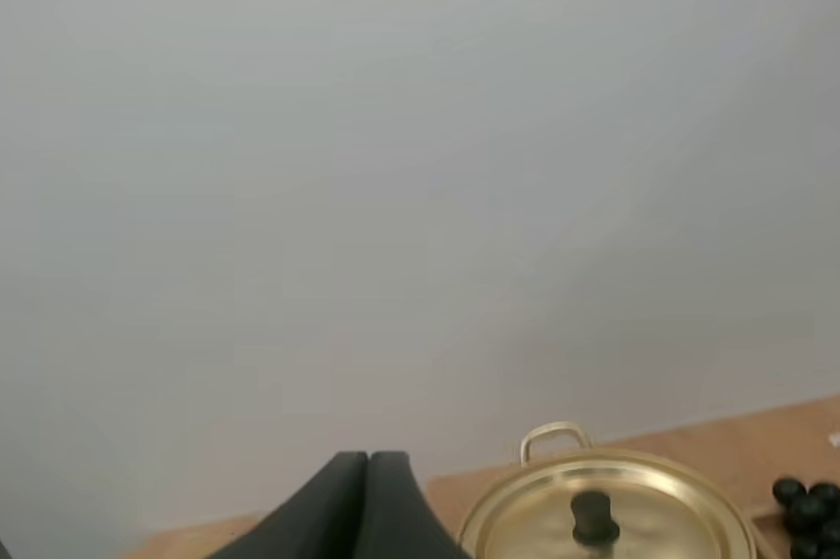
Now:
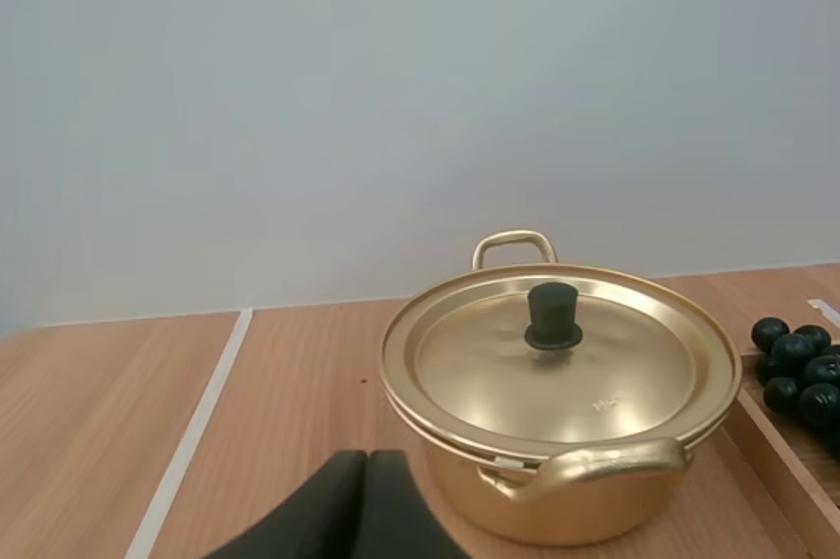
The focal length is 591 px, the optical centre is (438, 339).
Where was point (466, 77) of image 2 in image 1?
[494, 294]
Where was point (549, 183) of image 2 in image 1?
[576, 363]
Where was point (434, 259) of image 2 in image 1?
[487, 436]
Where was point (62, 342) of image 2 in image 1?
[180, 545]
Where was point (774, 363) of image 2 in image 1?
[796, 520]
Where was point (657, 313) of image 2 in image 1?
[682, 495]
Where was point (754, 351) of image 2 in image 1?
[777, 508]
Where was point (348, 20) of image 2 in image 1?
[394, 268]
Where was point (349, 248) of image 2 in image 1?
[413, 437]
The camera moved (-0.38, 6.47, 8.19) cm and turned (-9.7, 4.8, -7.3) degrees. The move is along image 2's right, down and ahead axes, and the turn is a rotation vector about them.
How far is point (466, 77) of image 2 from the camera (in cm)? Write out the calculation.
In image 1: (494, 294)
Lens distortion: small
With the camera's turn undone = (494, 294) rotated by (9.7, -4.8, 7.3) degrees = (457, 196)
Parallax in y = 196 - 77 = 119 px
Pixels from centre = 196 - 339 = -143 px
Depth = (focal length * move down - pixels from centre * move ahead) / parallax = (591 * 6.47 - (-143) * 8.19) / 119 = (3823.77 - (-1171.17)) / 119 = 4994.94 / 119 = 42.0 cm
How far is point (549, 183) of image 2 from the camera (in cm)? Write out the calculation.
In image 1: (576, 363)
Lens distortion: small
With the camera's turn undone = (576, 363) rotated by (9.7, -4.8, 7.3) degrees = (528, 277)
Parallax in y = 277 - 183 = 94 px
Pixels from centre = 277 - 339 = -62 px
Depth = (focal length * move down - pixels from centre * move ahead) / parallax = (591 * 6.47 - (-62) * 8.19) / 94 = (3823.77 - (-507.78)) / 94 = 4331.55 / 94 = 46.1 cm
